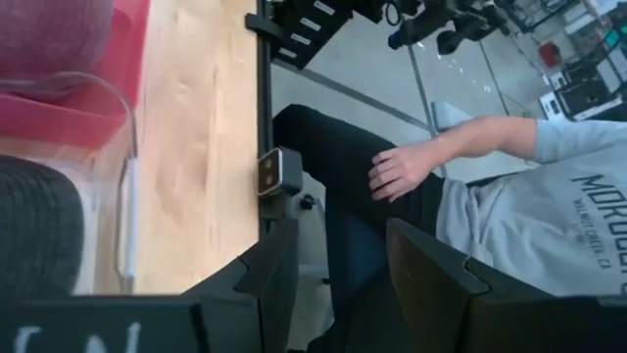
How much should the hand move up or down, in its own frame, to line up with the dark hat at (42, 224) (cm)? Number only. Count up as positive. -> -5.1
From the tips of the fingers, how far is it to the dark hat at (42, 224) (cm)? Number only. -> 23.4
